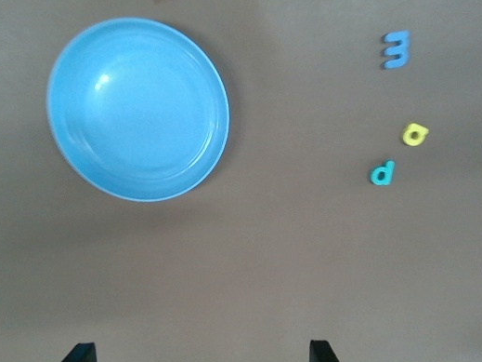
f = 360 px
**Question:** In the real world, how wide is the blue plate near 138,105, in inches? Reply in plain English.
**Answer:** Measured across, the blue plate near 138,105 comes to 7.7 inches.

